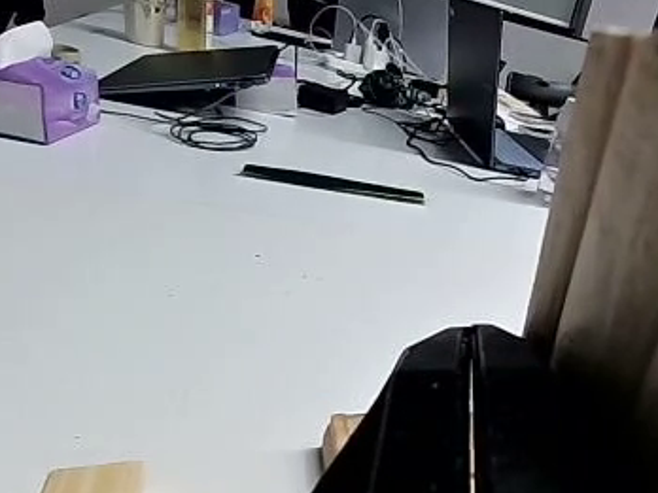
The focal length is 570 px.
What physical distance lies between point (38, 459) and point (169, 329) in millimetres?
124

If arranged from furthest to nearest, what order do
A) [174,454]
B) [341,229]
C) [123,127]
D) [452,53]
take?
[452,53] → [123,127] → [341,229] → [174,454]

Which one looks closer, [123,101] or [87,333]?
[87,333]

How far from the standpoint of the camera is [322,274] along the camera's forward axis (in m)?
0.504

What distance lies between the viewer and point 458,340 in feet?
0.288

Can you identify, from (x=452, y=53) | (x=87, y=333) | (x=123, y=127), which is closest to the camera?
(x=87, y=333)

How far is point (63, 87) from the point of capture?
27.70 inches

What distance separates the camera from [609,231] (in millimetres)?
67

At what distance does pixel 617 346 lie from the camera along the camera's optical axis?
0.065m

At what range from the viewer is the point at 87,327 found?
397 millimetres

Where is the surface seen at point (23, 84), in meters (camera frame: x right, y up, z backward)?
(-0.288, 0.154, -0.660)

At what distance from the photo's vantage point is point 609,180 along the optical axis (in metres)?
0.067

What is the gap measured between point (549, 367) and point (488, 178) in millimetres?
823

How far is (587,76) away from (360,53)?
58.11 inches

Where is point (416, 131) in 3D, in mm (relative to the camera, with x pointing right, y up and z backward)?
(158, 206, -1041)

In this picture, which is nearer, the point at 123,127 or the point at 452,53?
the point at 123,127

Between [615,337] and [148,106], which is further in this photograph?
[148,106]

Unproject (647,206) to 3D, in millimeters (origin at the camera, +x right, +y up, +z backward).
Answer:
(37, 5, -61)

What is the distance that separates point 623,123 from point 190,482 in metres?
0.275

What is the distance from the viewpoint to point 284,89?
1.006m

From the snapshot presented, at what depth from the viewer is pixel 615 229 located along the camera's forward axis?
66 millimetres

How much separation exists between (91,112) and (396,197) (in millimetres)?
360

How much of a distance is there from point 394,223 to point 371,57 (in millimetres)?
930
